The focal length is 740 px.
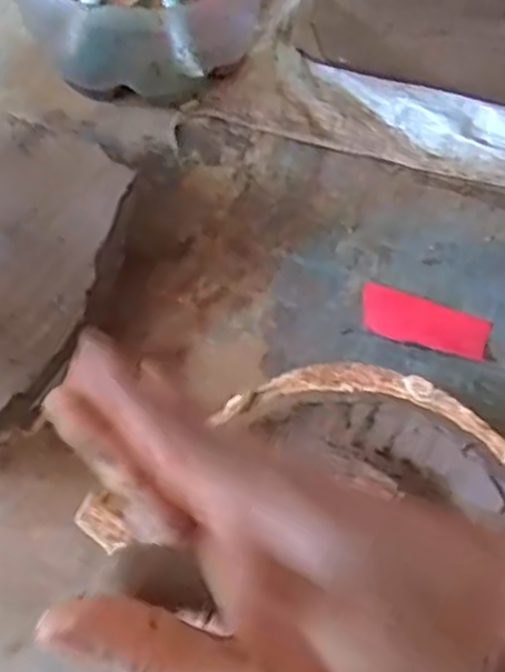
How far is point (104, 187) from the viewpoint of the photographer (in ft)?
2.031

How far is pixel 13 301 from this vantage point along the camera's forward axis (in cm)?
56.5

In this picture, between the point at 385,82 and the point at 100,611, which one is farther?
the point at 385,82

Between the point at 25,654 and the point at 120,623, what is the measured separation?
332mm

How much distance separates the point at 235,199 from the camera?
711 mm

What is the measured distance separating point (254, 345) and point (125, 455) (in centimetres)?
37.0

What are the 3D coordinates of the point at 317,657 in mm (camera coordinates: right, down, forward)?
(20, 99, 233)

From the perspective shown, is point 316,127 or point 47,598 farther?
point 316,127

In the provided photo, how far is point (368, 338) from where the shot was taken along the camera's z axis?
25.04 inches

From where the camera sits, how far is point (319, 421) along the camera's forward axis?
1.750 ft

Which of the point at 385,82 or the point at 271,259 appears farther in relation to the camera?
the point at 385,82

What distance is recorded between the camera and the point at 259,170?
0.726 meters

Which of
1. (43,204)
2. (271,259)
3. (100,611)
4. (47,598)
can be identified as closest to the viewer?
(100,611)

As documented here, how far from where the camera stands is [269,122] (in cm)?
74.6

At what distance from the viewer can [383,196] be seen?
714 millimetres

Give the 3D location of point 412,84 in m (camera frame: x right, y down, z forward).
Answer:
(0.166, -0.262, 0.760)

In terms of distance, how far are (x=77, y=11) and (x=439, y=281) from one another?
406 millimetres

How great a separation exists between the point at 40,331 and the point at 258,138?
0.314 meters

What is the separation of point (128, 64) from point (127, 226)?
0.617 ft

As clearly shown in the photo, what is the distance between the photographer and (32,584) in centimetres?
52.1

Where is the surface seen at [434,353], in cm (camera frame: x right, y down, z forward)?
(15.3, 1.5, 62.5)

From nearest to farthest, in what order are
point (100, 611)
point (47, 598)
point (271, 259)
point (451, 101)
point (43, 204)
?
point (100, 611) < point (47, 598) < point (43, 204) < point (271, 259) < point (451, 101)

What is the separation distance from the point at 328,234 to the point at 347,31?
23.2 cm
